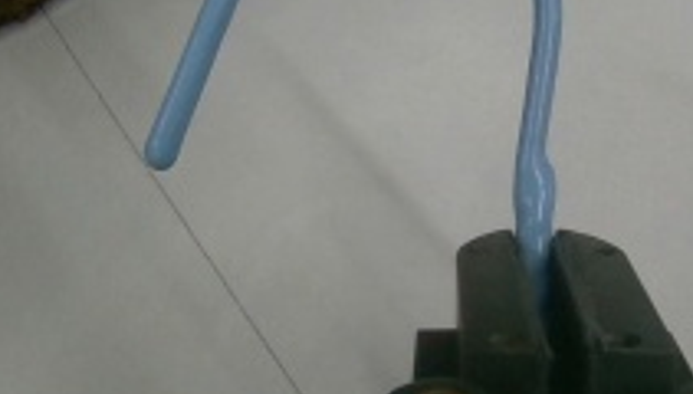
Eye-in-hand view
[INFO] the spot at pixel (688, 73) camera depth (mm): 184
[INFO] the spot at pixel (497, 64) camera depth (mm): 193
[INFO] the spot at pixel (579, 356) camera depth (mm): 75
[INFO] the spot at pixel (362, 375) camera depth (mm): 166
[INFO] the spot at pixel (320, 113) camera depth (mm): 195
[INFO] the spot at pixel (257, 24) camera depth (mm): 209
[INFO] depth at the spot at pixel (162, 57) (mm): 209
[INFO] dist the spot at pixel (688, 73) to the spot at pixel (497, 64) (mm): 52
